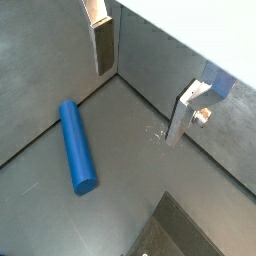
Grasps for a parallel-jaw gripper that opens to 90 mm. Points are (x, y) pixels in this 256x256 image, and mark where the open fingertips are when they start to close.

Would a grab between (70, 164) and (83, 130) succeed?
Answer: No

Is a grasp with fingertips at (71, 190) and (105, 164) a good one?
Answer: No

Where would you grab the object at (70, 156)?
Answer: [[62, 153], [92, 139]]

